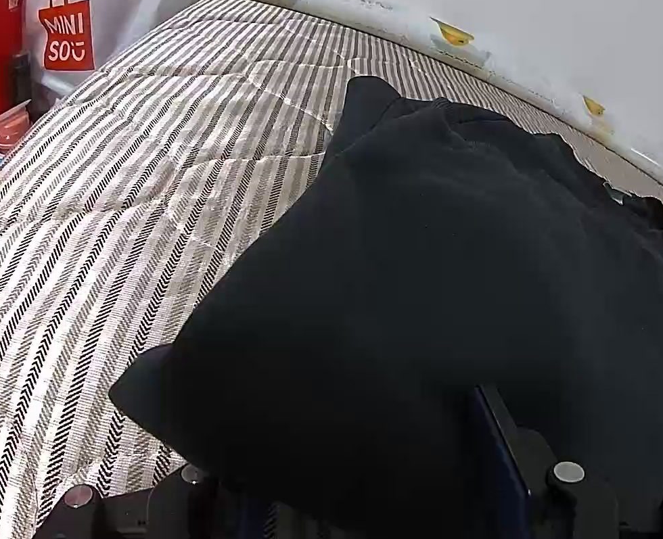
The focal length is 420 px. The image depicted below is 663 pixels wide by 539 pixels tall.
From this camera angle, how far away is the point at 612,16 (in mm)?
419

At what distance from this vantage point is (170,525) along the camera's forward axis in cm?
6.1

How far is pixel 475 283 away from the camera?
13.9 centimetres

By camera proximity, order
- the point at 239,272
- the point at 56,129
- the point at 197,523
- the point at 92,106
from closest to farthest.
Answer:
1. the point at 197,523
2. the point at 239,272
3. the point at 56,129
4. the point at 92,106

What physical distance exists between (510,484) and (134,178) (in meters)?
0.183

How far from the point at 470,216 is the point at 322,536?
12.6cm

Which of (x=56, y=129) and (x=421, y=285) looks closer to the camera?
(x=421, y=285)

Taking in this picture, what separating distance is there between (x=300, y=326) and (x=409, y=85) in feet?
1.058

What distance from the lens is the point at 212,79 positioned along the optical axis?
256 millimetres

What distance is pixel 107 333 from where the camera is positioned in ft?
0.394

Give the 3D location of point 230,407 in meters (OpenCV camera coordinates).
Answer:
(-0.024, 0.032, 0.092)

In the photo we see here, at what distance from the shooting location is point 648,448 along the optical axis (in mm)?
126

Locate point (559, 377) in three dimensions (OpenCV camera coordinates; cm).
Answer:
(8.2, 3.9, 13.0)

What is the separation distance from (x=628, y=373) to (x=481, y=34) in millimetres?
501

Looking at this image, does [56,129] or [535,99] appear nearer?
[56,129]

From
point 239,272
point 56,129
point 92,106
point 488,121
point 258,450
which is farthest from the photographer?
point 488,121

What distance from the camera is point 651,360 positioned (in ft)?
0.515

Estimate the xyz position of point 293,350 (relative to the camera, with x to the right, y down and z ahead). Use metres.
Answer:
(-0.010, 0.020, 0.104)

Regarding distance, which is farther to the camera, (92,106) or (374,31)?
(374,31)

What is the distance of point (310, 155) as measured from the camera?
0.731 feet

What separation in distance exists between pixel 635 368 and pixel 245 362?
169mm

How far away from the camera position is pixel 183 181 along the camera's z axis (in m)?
0.180

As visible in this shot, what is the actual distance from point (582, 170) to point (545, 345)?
26.4cm
